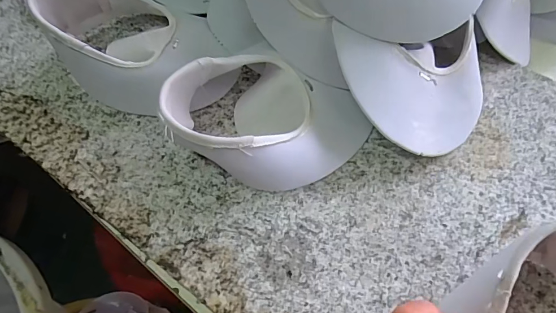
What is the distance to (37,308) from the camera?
35.1 centimetres

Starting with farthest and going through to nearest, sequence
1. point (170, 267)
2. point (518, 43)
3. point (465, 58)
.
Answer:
1. point (518, 43)
2. point (465, 58)
3. point (170, 267)

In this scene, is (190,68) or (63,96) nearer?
(190,68)

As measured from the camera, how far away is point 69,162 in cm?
29.7

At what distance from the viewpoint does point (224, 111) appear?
31.6cm

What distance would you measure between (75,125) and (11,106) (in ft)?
0.20

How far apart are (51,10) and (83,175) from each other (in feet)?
0.48

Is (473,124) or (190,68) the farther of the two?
(473,124)

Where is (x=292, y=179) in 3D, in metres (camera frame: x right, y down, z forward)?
(0.011, 0.017, 0.277)

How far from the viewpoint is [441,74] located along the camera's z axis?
287 mm

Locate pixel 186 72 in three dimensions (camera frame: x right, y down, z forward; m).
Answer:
(-0.063, -0.057, 0.266)

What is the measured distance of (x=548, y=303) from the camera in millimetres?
236

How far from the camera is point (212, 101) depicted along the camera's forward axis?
0.32 metres

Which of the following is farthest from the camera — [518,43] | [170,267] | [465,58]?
[518,43]

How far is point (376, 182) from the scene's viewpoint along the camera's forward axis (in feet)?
0.92

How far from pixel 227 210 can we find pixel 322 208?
0.219 feet

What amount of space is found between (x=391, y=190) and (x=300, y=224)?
0.227ft

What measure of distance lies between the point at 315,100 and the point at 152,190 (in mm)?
137

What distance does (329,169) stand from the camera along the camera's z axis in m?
0.28

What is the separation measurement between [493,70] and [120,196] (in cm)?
31.4

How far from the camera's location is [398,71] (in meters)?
0.27

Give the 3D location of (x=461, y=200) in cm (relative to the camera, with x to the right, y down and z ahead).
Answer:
(12.8, 3.0, 27.0)

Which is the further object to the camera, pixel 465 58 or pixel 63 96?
pixel 63 96
